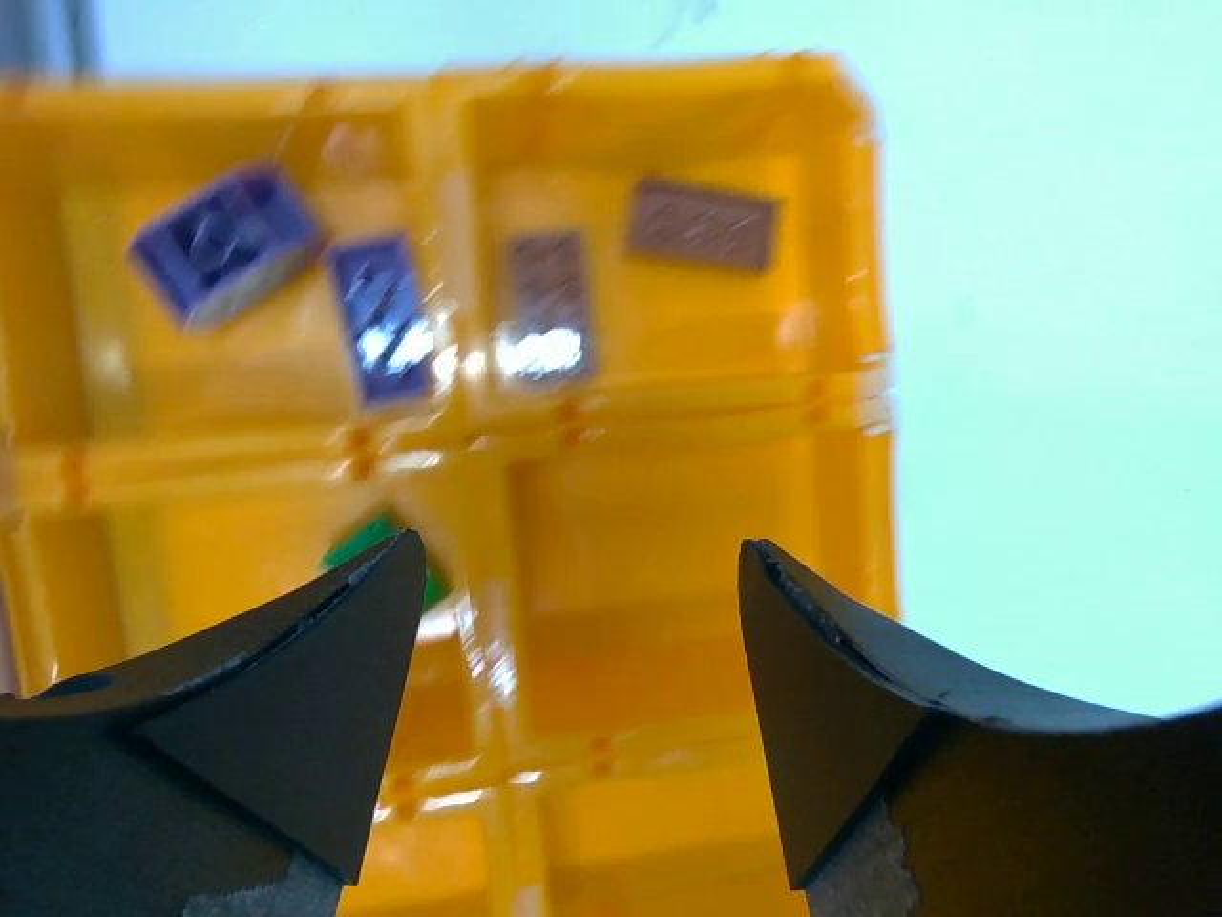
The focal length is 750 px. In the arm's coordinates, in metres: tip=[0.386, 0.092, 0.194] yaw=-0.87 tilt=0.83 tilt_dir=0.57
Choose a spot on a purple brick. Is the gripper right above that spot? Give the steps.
Purple brick: pixel (218, 253)
Going straight down, the gripper lands at: (538, 477)
Offset right in the picture ≈ -0.119 m
Offset up in the picture ≈ 0.085 m
Picture right, in the arm's axes = (cos(yaw), sin(yaw)) = (cos(-0.87), sin(-0.87)) = (0.645, -0.764)
Picture up, in the arm's axes = (-sin(yaw), cos(yaw)) = (0.764, 0.645)
Move = offset right × picture right + offset up × picture up = -0.119 × (0.645, -0.764) + 0.085 × (0.764, 0.645) = (-0.012, 0.146) m
Target = tip + move = (0.386, 0.092) + (-0.012, 0.146) = (0.374, 0.238) m
Distance to move = √((-0.012)² + 0.146²) = 0.146 m
Lined up (within 0.02 m)? 0.146 ≥ 0.02, so no
